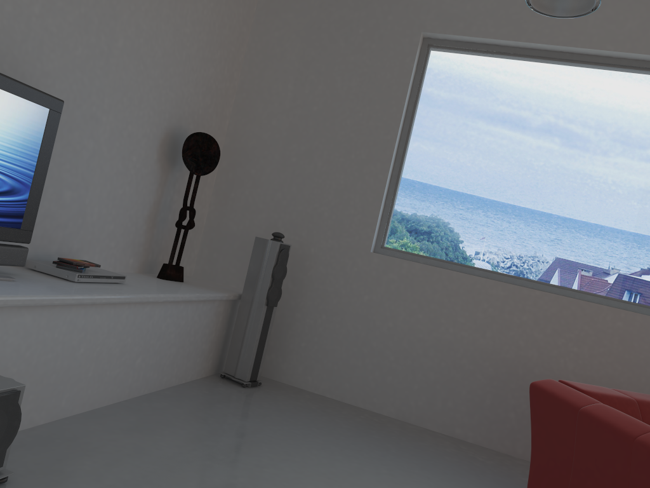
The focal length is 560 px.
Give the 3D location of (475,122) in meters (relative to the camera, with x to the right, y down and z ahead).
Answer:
(1.19, -0.95, 4.43)

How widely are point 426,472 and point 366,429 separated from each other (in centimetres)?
65

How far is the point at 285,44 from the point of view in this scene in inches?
190

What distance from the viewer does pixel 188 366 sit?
3956 millimetres

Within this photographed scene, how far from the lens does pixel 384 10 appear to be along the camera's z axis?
181 inches

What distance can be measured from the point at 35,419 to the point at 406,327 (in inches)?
103

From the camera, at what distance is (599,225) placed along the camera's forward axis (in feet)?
13.5

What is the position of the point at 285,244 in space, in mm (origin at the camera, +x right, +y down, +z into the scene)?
(-301, 2, 4270)

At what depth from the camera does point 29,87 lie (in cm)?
266

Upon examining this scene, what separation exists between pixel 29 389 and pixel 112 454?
483 millimetres

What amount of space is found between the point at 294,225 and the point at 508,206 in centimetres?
170

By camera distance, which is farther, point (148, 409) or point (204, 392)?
point (204, 392)

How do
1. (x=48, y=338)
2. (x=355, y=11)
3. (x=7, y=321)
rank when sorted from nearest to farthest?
(x=7, y=321)
(x=48, y=338)
(x=355, y=11)

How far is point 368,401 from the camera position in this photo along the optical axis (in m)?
4.38

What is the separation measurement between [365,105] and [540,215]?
1.61 m

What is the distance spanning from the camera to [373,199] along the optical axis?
4493 millimetres

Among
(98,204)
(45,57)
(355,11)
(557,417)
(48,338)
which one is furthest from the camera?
(355,11)

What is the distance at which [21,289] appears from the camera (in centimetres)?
251

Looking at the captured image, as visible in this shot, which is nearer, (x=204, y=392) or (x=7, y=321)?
(x=7, y=321)

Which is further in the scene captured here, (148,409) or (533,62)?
(533,62)

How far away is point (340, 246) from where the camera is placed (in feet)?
14.9

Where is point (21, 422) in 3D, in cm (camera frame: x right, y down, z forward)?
(-140, 82, 259)

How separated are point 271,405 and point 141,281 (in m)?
1.23
